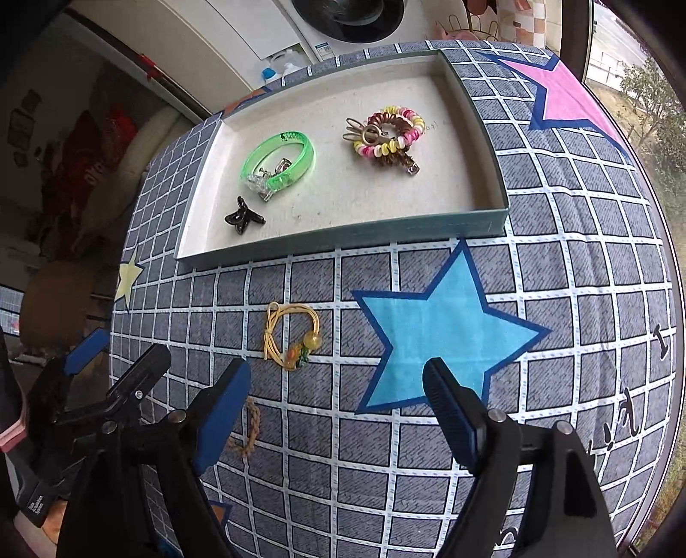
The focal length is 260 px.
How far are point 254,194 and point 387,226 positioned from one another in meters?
0.158

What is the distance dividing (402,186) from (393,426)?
17.3cm

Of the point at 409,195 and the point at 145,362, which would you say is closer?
the point at 145,362

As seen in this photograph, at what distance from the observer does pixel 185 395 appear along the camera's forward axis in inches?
9.31

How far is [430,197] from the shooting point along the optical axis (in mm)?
177

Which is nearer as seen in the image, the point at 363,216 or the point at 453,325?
the point at 453,325

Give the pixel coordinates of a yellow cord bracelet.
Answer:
[292,337]

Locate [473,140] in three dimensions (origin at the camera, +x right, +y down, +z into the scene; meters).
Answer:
(0.111, -0.123, 0.166)

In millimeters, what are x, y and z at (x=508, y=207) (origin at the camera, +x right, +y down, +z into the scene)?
(99, -49, 122)

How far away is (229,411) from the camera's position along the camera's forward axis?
8.7 cm

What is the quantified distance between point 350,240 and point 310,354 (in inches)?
3.43

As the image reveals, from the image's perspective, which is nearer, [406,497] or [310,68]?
[406,497]

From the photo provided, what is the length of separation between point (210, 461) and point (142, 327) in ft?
1.070

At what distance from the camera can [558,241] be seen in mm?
133

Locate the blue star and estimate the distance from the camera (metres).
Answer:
(446, 339), 0.156 metres

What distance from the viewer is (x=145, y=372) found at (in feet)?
0.399

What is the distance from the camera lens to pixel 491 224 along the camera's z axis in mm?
140

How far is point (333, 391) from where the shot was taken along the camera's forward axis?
0.178m

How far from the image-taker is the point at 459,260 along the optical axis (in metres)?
0.163
